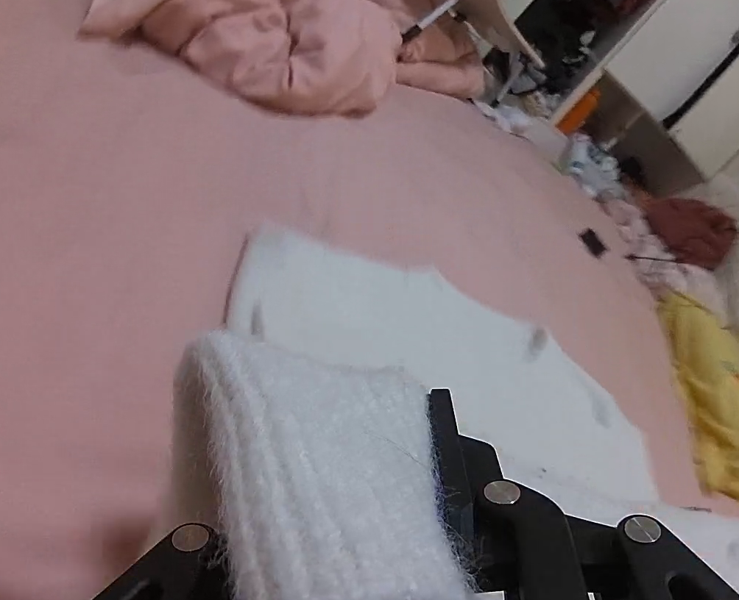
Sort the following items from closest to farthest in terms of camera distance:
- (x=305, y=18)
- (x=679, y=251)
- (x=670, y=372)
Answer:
(x=305, y=18) < (x=670, y=372) < (x=679, y=251)

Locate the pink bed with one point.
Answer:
(4,229)

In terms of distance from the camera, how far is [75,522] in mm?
150

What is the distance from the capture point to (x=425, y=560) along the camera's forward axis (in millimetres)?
67

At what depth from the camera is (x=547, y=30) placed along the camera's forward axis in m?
1.318

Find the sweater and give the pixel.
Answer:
(380, 318)

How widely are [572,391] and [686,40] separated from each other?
152.5 cm

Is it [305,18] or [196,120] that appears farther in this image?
[305,18]

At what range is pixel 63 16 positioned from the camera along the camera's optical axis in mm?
380

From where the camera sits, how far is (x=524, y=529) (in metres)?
0.068

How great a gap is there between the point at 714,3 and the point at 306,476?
74.21 inches

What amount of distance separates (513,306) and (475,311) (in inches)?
3.83

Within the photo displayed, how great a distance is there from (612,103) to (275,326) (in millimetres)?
1722

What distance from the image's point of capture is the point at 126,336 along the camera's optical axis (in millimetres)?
232

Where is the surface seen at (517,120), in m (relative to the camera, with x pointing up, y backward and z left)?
(0.591, -1.352, -0.481)

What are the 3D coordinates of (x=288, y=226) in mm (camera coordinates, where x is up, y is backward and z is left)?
(65, -392, 72)

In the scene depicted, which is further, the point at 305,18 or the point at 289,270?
the point at 305,18

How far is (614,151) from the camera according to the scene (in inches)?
64.43

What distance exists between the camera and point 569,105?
4.698 feet
